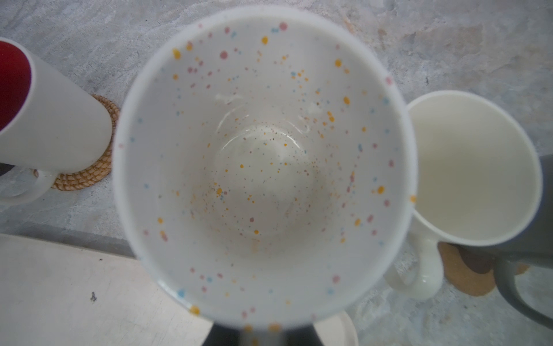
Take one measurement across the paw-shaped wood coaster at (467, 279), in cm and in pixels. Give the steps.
True span ≈ 3.7 cm
Edge pixels: (459, 290), (470, 252)
Span in pixels = √((470 − 459)² + (290 − 252)²) = 40 px
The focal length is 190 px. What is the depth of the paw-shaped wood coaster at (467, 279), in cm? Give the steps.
Depth = focal length × true span ÷ span in pixels = 190 × 3.7 ÷ 40 = 17.6 cm
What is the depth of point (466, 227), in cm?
11.7
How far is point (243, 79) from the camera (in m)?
0.084
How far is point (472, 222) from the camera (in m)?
0.118
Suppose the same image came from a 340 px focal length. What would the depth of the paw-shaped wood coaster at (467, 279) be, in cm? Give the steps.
Depth = focal length × true span ÷ span in pixels = 340 × 3.7 ÷ 40 = 31.4 cm
